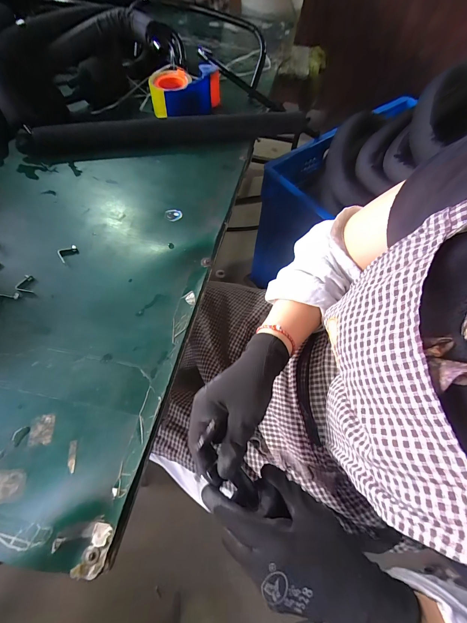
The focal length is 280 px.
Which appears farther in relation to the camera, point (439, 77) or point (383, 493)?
point (439, 77)

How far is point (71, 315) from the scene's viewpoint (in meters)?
0.413

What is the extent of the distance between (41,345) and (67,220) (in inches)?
9.38

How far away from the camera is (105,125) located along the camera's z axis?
565mm

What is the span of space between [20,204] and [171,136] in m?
0.320

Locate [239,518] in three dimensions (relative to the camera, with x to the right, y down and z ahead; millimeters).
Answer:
(5, 174, 238)

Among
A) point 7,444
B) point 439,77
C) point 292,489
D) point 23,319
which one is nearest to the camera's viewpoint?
point 292,489

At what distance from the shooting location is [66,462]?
1.056 ft

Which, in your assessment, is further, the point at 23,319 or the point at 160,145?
the point at 160,145

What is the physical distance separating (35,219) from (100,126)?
232 mm

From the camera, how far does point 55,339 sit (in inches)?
15.53

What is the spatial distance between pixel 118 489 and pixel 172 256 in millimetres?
331

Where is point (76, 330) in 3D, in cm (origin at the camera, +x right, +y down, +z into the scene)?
(-22.2, 2.6, 40.1)

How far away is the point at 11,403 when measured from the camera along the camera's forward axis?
353mm

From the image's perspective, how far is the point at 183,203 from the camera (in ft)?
1.794

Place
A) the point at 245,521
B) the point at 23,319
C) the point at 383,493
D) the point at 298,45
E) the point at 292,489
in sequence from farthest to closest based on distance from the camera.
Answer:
1. the point at 298,45
2. the point at 23,319
3. the point at 292,489
4. the point at 245,521
5. the point at 383,493

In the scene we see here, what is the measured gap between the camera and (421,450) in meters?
0.179

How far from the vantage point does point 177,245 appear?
1.596 ft

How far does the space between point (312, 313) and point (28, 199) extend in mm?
549

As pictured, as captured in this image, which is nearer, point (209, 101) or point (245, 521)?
point (245, 521)

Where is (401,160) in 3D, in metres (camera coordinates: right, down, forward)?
(0.342, -0.306, 0.578)

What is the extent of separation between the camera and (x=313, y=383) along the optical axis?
0.341m

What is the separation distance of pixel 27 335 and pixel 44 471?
18.2 cm
